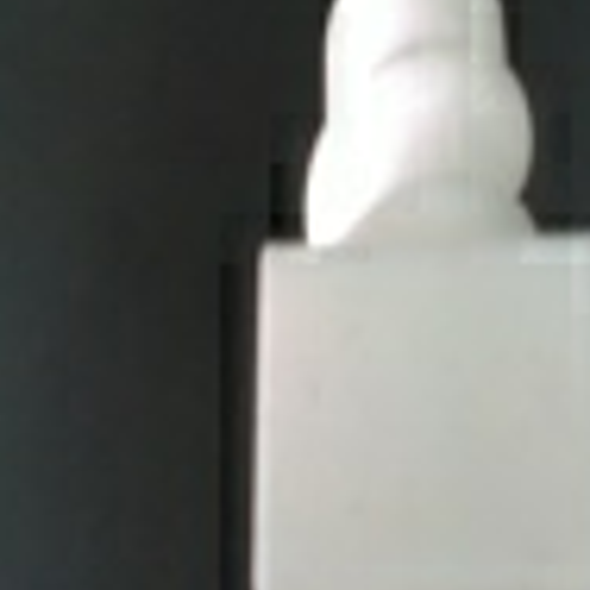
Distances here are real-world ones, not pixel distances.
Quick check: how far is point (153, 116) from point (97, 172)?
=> 1.0cm
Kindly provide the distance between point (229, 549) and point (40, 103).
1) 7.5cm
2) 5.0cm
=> 2) 5.0cm
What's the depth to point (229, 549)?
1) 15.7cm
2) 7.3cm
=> 1) 15.7cm
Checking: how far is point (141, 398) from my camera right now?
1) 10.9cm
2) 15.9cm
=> 2) 15.9cm
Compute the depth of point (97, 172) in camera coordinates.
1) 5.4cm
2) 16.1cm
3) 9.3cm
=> 2) 16.1cm
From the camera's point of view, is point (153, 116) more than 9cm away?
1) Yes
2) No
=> 1) Yes
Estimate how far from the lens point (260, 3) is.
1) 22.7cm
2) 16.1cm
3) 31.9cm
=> 2) 16.1cm
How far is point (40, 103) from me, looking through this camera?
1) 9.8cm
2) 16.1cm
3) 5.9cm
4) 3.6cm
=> 2) 16.1cm
